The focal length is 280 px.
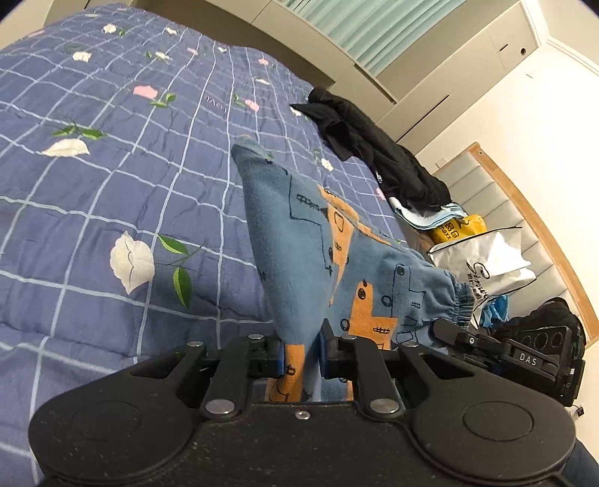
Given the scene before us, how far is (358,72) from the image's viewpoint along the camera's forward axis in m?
1.47

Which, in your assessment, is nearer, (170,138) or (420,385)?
(420,385)

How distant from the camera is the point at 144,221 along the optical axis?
8.52 inches

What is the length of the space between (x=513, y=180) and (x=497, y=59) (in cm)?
105.3

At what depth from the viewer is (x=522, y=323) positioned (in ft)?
2.84

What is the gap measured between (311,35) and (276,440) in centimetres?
176.4

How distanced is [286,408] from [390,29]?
2.43 metres

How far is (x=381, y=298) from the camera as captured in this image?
19.4 centimetres

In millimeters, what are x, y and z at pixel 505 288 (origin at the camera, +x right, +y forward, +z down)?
(680, 761, 94)

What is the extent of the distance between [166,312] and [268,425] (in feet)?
0.54

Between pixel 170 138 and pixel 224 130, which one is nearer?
pixel 170 138

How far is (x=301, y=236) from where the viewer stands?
0.14m

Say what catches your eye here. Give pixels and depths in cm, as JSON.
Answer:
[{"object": "black garment", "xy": [374, 149], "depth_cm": 91.9}, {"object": "white bag", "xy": [486, 258], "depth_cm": 77.0}, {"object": "wooden headboard", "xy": [531, 209], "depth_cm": 121.0}, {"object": "yellow packet", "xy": [456, 228], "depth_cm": 104.3}, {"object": "purple checked bedspread", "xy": [112, 168], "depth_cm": 22.0}]

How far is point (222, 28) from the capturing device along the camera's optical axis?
113.4 cm

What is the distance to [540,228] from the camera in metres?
1.15

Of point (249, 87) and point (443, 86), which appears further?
point (443, 86)

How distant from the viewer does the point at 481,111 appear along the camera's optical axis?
167.9 centimetres

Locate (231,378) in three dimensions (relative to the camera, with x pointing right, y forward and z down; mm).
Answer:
(-20, 72, 33)
